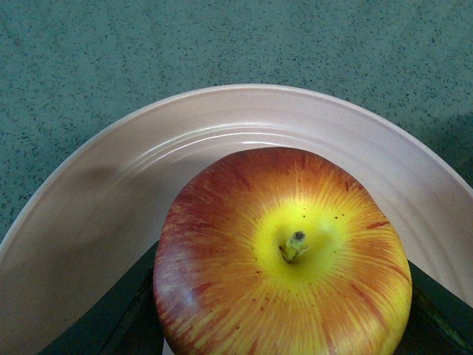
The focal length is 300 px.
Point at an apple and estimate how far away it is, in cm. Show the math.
Pixel: (281, 259)
Edges: (157, 251), (403, 251)
Size in pixels = 403 - 157 = 246 px
Real size ≈ 6.2 cm
Distance = focal length × real size / size in pixels = 300 × 6.2 / 246 = 7.6 cm
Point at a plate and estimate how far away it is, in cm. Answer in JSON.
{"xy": [94, 216], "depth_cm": 12.4}
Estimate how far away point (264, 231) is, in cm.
7.2
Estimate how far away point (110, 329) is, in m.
0.061
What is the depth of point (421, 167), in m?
0.133
